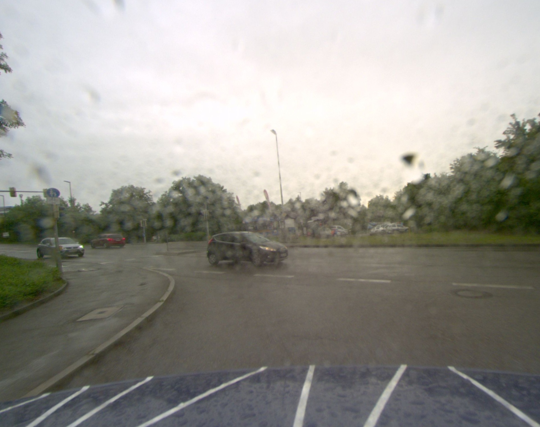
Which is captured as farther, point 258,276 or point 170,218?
point 170,218

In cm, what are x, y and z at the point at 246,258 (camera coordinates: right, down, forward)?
(-87, 189, 1147)

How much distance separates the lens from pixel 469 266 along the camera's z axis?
871cm

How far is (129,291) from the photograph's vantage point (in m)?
8.14

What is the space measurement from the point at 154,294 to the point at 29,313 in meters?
2.27

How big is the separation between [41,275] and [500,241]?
22.6m

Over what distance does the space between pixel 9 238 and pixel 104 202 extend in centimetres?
2090

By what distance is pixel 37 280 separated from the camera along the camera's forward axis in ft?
27.8

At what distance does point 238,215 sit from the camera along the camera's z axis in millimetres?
76125

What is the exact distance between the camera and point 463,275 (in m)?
7.25

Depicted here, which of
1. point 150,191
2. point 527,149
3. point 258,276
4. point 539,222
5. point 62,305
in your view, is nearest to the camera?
point 62,305

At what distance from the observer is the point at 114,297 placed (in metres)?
7.47

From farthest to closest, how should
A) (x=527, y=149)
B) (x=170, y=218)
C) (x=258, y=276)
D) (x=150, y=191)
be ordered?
(x=150, y=191) > (x=170, y=218) > (x=527, y=149) > (x=258, y=276)

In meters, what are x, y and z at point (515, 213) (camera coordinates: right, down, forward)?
(16.97, -0.03, 16.27)

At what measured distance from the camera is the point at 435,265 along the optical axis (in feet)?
31.3

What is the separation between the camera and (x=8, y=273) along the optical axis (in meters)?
8.97

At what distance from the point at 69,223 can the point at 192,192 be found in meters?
19.7

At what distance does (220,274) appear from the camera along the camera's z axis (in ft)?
34.9

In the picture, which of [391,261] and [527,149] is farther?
[527,149]

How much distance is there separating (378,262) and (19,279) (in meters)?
11.7

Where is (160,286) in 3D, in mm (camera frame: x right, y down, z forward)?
(-3035, 2124, 8262)

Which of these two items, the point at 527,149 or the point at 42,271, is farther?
the point at 527,149

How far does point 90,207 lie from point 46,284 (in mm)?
52086
